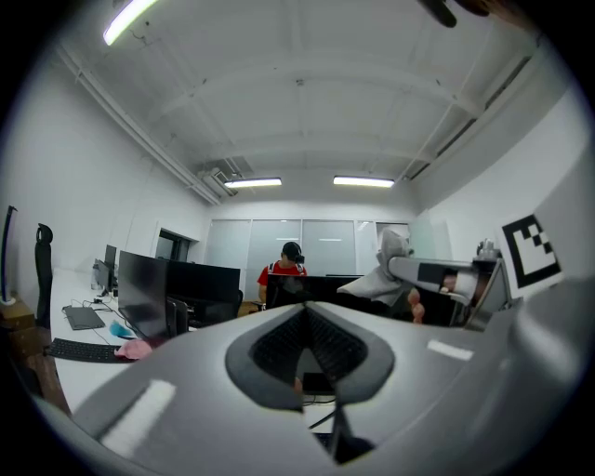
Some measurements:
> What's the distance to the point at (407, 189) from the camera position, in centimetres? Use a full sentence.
The estimated depth of the point at (407, 189) from the camera is 312.4 centimetres.
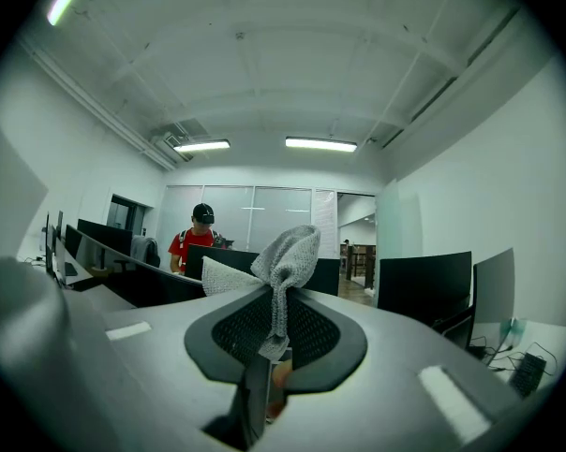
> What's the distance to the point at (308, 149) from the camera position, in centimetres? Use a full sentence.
The estimated depth of the point at (308, 149) from the camera is 287.2 centimetres.
